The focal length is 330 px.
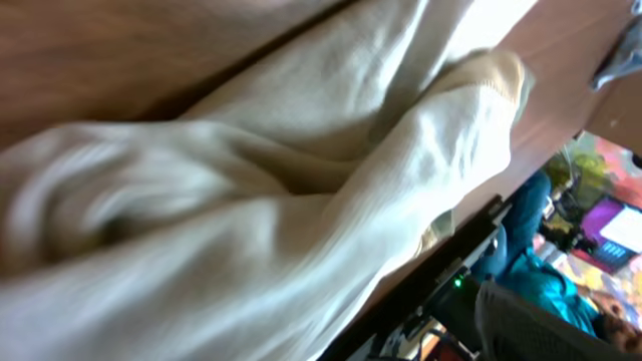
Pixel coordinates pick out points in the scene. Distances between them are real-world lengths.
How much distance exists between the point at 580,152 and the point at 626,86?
4.090ft

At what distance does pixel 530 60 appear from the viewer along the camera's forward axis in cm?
19.9

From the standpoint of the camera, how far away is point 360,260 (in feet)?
0.268

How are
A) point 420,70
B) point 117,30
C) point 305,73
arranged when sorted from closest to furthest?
1. point 117,30
2. point 305,73
3. point 420,70

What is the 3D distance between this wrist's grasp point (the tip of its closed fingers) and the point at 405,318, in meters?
0.244

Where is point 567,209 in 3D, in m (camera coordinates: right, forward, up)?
(1.098, 1.439, -0.124)

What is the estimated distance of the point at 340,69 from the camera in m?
0.081

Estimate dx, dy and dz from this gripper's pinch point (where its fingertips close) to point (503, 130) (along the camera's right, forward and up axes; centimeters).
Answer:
(6.4, 1.8, 5.1)

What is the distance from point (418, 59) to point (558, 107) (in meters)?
0.330

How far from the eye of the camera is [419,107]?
9.3 centimetres

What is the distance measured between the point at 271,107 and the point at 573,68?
1.064ft

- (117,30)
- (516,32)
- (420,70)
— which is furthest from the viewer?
(516,32)

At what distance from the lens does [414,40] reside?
0.300ft

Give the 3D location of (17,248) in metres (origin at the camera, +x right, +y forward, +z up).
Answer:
(-0.052, 0.055, -0.011)

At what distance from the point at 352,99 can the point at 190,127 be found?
0.041 meters

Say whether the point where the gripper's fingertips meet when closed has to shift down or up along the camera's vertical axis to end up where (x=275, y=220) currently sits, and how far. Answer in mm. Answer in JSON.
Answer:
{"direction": "up", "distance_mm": 25}

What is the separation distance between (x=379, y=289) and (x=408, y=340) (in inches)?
3.67

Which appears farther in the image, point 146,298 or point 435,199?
point 435,199

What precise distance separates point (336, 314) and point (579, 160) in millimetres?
1833

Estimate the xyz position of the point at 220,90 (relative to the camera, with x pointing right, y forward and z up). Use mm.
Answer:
(-22, 70, 20)

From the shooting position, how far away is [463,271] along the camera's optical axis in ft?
1.119

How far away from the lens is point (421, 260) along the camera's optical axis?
0.328 metres

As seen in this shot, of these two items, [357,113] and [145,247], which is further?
[357,113]

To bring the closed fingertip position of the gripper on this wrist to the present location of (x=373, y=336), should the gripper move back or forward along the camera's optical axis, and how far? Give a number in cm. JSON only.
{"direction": "forward", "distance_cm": 20.4}

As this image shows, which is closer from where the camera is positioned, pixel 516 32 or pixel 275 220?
pixel 275 220

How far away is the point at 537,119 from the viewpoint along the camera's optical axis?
0.305 meters

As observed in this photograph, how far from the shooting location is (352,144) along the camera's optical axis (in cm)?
9.2
